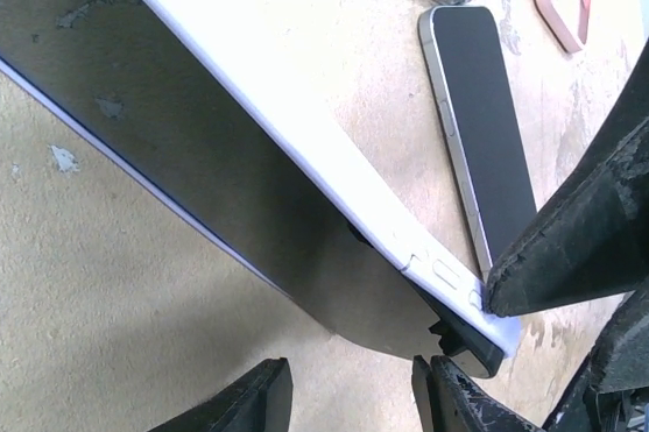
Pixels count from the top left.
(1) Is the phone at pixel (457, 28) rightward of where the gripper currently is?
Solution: Yes
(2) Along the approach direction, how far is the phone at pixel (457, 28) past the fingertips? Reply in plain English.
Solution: About 17.9 centimeters along the axis.
